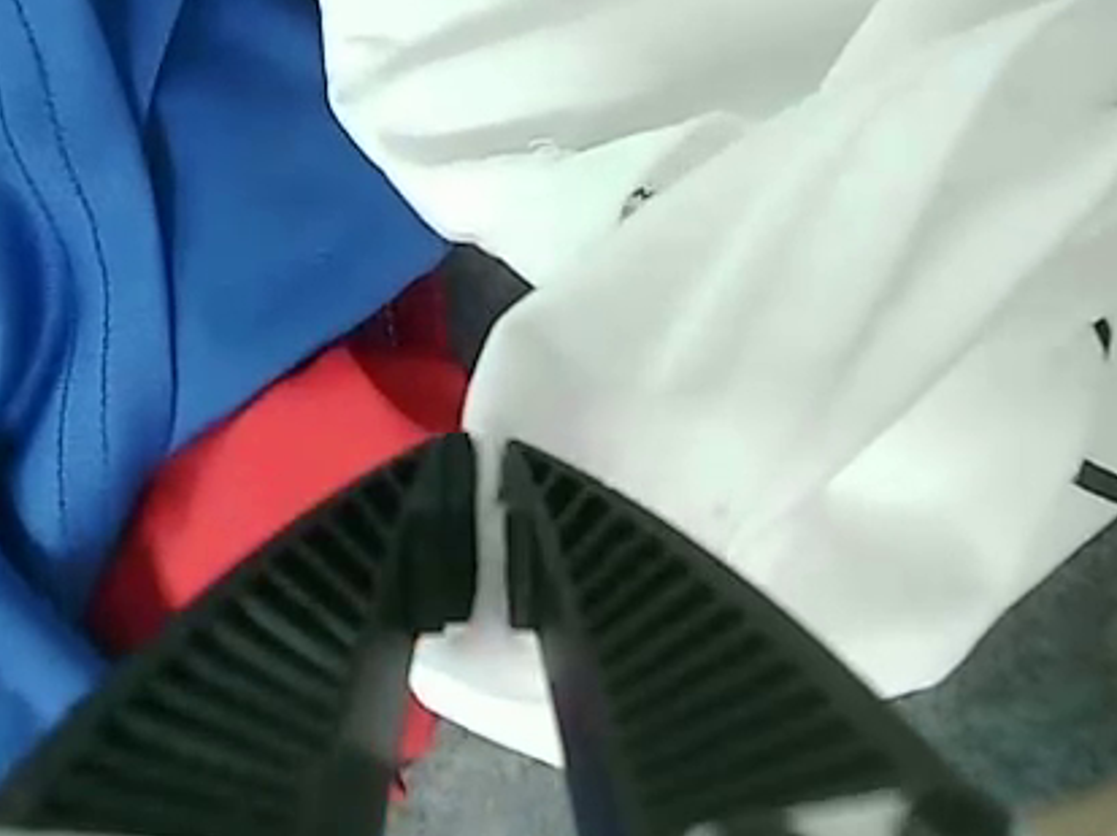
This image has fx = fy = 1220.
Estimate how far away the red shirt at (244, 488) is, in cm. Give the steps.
True size ≈ 7.0 cm
Edges: (95, 593), (448, 347)
Size in the image = √((448 − 95)² + (593 − 347)²) = 430 px
Depth = focal length × true size ÷ size in the image = 1220 × 7.0 ÷ 430 = 19.9 cm
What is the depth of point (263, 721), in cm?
8.9
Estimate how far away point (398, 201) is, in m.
0.193
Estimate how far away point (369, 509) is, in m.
0.116
